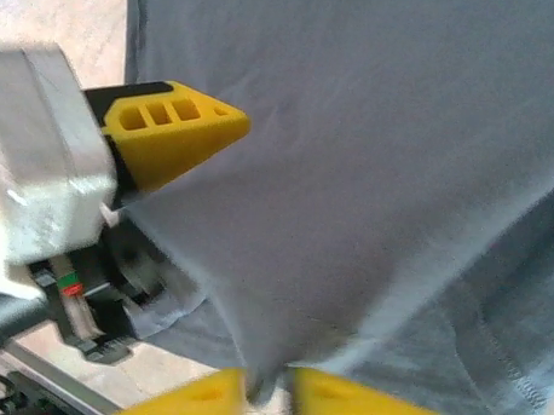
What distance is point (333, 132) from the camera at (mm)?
Approx. 275mm.
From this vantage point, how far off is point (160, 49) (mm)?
Approx. 382mm.
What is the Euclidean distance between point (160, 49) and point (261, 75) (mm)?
Approx. 116mm.
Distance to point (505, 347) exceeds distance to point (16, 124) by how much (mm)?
Approx. 116mm.
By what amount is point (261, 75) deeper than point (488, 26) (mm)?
Approx. 83mm.
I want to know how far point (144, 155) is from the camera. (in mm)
Approx. 179mm.
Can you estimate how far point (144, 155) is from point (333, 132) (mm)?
Approx. 129mm.
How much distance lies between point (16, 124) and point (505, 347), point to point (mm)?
Approx. 217mm.
